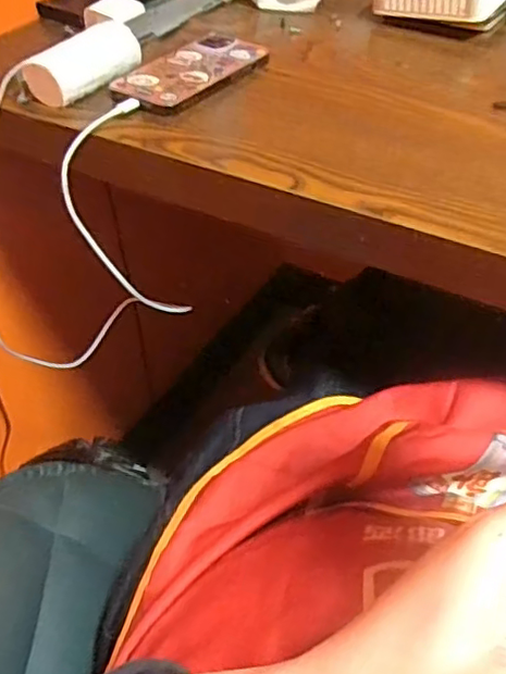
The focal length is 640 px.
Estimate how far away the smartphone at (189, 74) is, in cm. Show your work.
Edges: (110, 90), (268, 55)
Real size across the view: about 13.8 cm
Apparent size = sqrt((268 - 110)^2 + (90 - 55)^2) = 162 px
Depth = focal length * real size / apparent size = 640 * 13.8 / 162 = 54.5 cm
